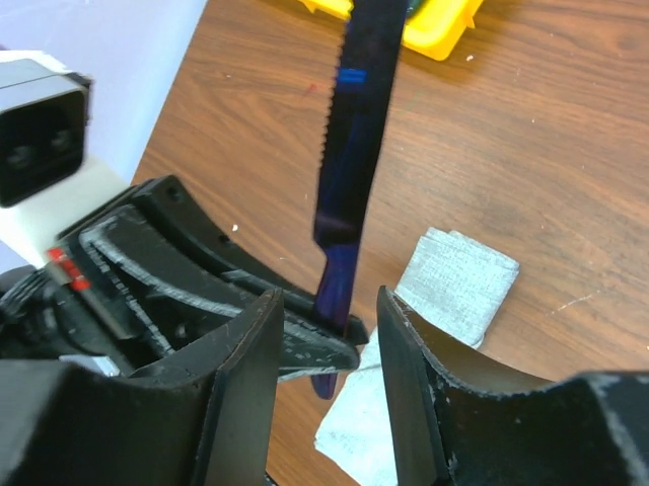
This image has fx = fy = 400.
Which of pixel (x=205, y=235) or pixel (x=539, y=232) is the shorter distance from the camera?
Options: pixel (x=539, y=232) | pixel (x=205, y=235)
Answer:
pixel (x=205, y=235)
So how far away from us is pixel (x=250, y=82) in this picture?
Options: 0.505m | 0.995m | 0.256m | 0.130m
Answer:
0.505m
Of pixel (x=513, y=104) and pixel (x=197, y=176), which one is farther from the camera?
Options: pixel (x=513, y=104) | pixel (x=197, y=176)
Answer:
pixel (x=197, y=176)
